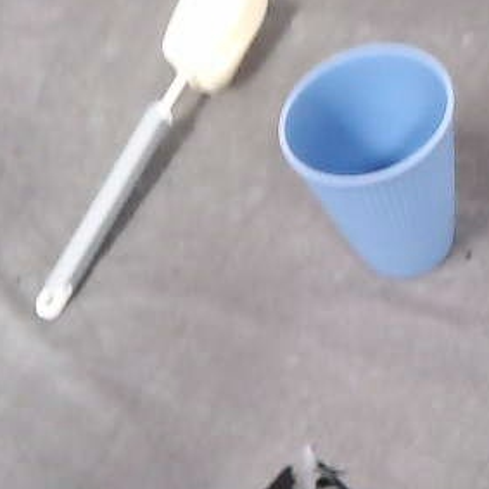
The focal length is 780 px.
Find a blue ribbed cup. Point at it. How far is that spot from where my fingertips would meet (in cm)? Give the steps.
Where the fingertips would meet: pixel (306, 486), depth ≈ 13.4 cm
Blue ribbed cup: pixel (368, 121), depth ≈ 41.0 cm
Ahead = object depth - fingertip depth = 41.0 - 13.4 = 27.6 cm
Right of the fingertips ≈ 3.2 cm
Down from the fingertips ≈ -13.9 cm
Straight-line distance = sqrt(ahead^2 + right^2 + down^2) = sqrt(27.6^2 + 3.2^2 + (-13.9)^2) = 31.1 cm
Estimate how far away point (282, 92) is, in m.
0.54
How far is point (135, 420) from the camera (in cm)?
45.7
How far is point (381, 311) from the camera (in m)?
0.44
